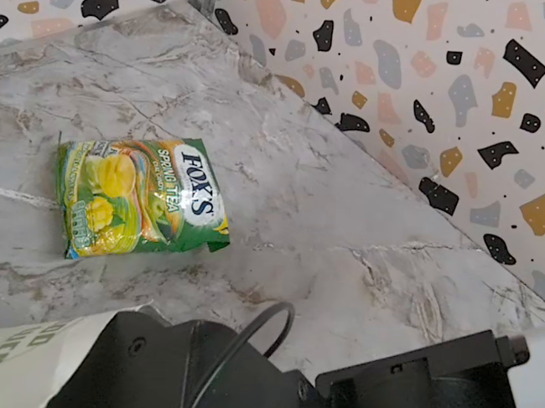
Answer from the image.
how wide the green-yellow packet at pixel (141, 198) is (cm)? Tell me briefly.
About 13.9 cm across.
